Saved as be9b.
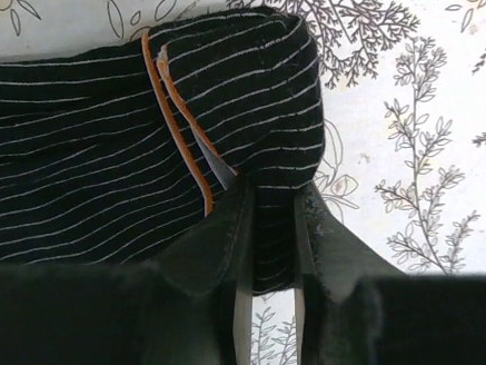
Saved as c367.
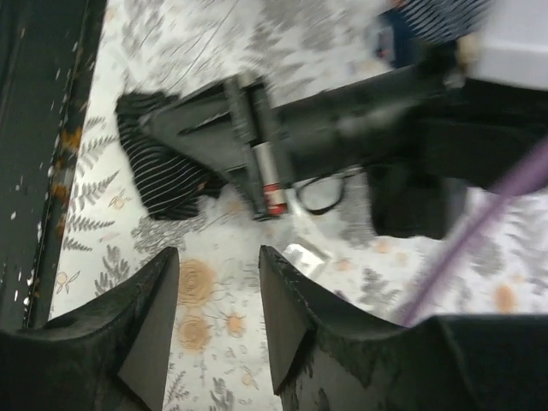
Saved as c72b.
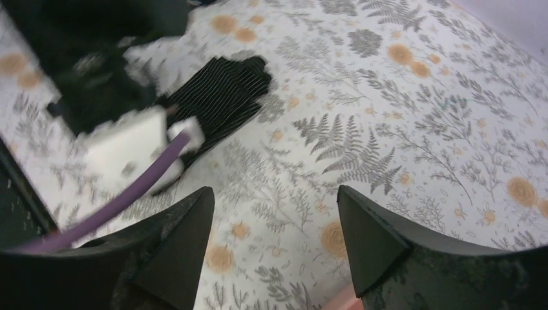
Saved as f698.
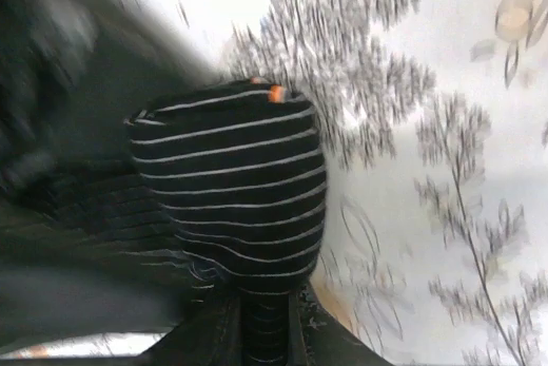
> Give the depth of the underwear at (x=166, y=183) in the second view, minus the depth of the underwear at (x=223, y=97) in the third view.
-9.1 cm
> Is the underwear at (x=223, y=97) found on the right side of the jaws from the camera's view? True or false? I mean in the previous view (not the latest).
false
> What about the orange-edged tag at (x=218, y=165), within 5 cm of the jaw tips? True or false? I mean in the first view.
true
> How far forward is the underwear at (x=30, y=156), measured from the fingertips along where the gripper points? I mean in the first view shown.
0.5 cm
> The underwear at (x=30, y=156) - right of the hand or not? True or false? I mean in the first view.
false
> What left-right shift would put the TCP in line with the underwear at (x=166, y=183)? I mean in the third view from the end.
left by 4.1 cm
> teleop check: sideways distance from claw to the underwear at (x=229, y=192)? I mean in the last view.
left by 0.9 cm
